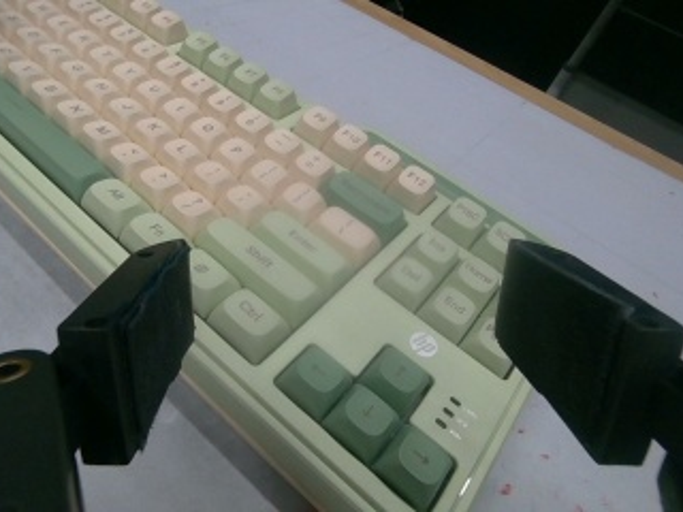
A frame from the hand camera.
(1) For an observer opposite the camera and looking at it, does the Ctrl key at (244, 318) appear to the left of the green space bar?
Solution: Yes.
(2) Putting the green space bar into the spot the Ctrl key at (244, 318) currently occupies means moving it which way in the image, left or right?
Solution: Right.
